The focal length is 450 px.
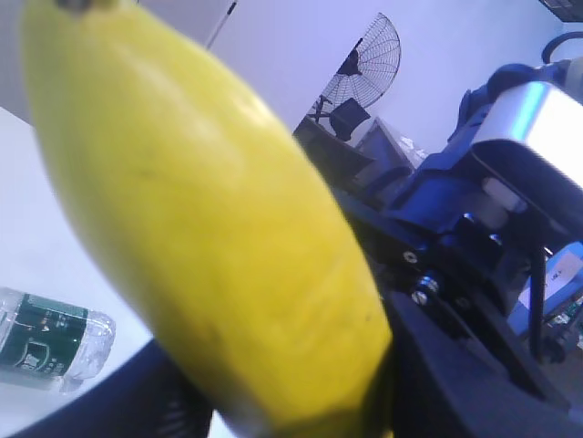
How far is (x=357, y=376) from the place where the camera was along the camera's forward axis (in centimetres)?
8.0

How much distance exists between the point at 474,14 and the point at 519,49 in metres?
0.354

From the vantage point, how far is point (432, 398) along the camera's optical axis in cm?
7.8

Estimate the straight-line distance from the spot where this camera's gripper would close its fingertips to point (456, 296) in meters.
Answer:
0.101

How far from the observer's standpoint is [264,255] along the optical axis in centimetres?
6.5

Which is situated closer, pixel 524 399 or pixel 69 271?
pixel 524 399

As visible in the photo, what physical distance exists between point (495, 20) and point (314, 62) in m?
1.434

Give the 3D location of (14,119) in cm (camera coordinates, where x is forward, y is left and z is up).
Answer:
(68.7, 42.3, 12.8)

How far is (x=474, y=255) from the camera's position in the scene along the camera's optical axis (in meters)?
0.197

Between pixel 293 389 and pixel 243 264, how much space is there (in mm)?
24

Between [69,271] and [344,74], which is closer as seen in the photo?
[69,271]

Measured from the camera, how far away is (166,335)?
68 mm

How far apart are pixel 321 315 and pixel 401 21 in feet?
8.276

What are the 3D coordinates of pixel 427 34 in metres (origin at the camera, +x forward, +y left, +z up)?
(2.385, -0.716, 0.896)

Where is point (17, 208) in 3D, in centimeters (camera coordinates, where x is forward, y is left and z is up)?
(53.9, 32.7, -0.5)

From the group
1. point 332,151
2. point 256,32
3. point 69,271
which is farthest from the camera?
point 332,151

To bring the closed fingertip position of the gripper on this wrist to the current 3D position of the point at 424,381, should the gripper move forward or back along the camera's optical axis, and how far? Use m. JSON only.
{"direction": "back", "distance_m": 0.038}

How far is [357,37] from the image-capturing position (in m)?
1.501

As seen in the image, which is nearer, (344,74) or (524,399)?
(524,399)

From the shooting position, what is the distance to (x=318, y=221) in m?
0.070

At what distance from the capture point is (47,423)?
2.55 inches

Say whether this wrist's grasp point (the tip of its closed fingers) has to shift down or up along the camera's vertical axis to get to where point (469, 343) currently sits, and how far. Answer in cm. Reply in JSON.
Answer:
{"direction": "down", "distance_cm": 2.5}

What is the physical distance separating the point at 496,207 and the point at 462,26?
99.14 inches

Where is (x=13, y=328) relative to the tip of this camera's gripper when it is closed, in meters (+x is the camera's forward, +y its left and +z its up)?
(0.239, 0.224, -0.067)

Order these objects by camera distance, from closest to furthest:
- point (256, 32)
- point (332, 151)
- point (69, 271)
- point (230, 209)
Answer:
point (230, 209) → point (69, 271) → point (256, 32) → point (332, 151)

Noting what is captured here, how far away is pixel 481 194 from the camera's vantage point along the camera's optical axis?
0.210m

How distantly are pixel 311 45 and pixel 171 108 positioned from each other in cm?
153.9
